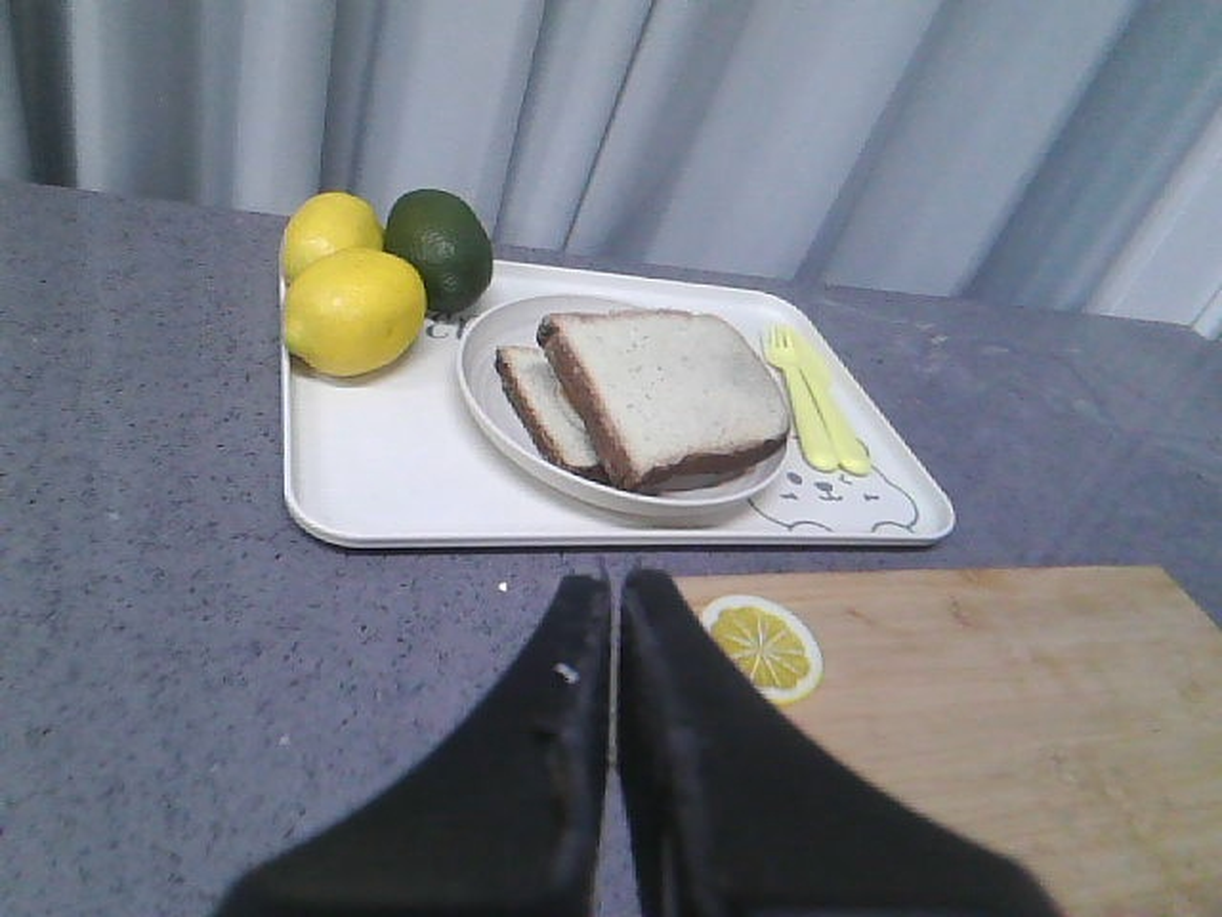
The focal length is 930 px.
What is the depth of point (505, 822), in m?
0.066
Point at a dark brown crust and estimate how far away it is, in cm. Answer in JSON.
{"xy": [541, 438], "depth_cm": 49.3}
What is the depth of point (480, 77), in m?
0.616
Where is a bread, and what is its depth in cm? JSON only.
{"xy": [673, 396], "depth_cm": 50.1}
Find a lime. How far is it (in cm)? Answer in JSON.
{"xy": [434, 230], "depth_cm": 55.6}
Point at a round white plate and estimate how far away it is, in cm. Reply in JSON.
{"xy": [510, 323], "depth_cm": 59.5}
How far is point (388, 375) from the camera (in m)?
0.527
